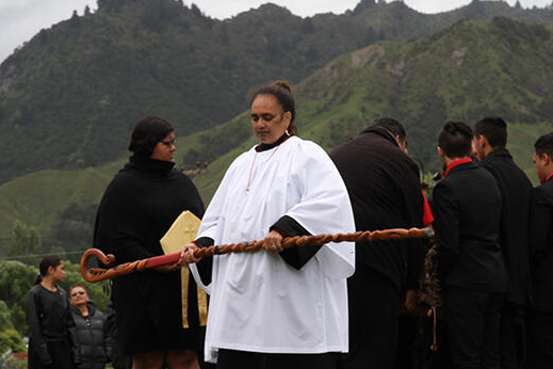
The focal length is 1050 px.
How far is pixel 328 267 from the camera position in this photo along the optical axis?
6.69 m

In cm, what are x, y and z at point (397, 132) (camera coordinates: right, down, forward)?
(97, -41, 843)

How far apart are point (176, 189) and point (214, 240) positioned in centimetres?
110

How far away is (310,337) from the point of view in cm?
651

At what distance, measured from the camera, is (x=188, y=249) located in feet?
22.4

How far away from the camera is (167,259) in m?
7.03

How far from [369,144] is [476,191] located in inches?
35.6

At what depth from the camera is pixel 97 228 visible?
7.92 m

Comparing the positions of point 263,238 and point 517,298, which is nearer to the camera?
point 263,238

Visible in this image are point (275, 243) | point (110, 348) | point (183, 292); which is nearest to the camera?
point (275, 243)

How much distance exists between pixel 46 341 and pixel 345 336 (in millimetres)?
6980

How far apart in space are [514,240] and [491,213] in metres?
0.36

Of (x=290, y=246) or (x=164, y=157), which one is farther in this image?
(x=164, y=157)

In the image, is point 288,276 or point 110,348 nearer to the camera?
point 288,276

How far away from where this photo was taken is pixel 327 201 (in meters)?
6.63

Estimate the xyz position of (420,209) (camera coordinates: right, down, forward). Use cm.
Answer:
(111, 19, 807)

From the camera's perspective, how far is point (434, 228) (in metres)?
7.97

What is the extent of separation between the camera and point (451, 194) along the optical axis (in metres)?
7.94

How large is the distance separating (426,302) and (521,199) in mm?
1174

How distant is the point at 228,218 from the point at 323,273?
0.74m

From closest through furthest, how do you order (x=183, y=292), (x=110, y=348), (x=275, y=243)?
(x=275, y=243) → (x=183, y=292) → (x=110, y=348)

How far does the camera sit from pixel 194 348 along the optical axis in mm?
7700

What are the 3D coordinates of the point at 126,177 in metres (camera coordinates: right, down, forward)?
(-1.13, -0.05, 7.92)
